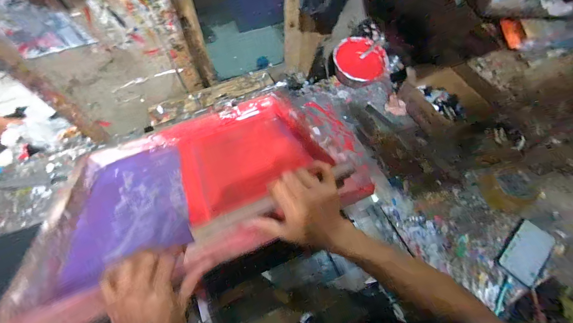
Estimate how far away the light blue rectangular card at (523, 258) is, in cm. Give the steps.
Endpoints: (543, 230), (514, 278)
Real size: about 13.1 cm
Size in pixels = sqrt((543 - 514)^2 + (278 - 230)^2) = 56 px
Focal length: about 240 px
Distance from the camera = focal length * real size / size in pixels = 240 * 13.1 / 56 = 56.1 cm
